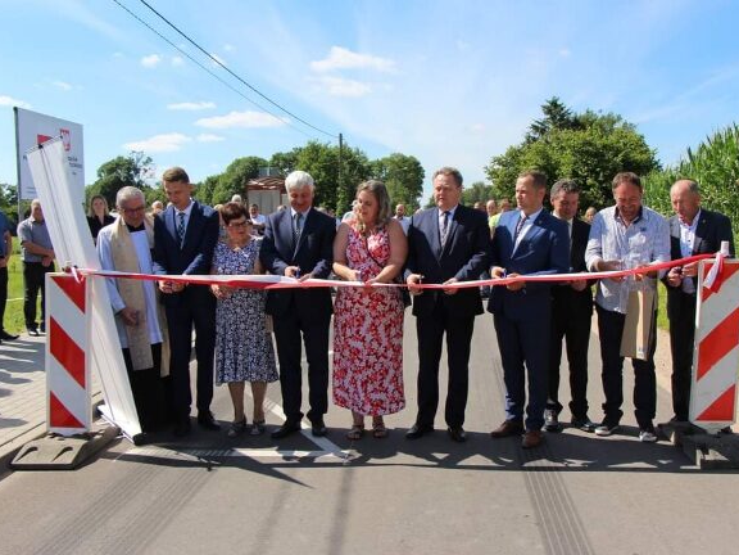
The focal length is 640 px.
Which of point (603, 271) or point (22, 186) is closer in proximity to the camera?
point (603, 271)

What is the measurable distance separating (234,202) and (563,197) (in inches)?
114

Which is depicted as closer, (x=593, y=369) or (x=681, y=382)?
(x=681, y=382)

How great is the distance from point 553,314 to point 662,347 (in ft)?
14.9

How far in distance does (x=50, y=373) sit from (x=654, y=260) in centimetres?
480

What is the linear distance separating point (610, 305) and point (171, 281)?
3574mm

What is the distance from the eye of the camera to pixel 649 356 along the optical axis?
16.5 feet

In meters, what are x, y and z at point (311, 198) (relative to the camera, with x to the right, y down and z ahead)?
(-0.48, -0.65, 5.28)

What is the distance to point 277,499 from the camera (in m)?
4.09

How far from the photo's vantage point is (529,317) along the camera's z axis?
5.04 m

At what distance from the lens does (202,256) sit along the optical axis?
17.6ft

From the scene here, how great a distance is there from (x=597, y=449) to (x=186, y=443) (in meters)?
3.28

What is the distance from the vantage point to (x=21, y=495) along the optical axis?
4.18 m

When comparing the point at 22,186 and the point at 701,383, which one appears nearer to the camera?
the point at 701,383

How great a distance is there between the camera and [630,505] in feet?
12.8

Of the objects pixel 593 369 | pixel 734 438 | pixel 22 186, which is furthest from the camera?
pixel 22 186

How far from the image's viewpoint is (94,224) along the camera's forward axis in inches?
386

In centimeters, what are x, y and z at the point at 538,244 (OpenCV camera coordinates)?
(132, -26, 498)

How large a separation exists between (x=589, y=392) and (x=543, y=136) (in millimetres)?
61366

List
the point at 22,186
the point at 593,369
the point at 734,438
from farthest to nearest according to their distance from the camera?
the point at 22,186, the point at 593,369, the point at 734,438

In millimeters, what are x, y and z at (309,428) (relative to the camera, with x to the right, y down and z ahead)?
(-522, 1318, 5572)

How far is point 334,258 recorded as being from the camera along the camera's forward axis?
5.29m

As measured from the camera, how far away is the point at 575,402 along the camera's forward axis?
5.57 metres
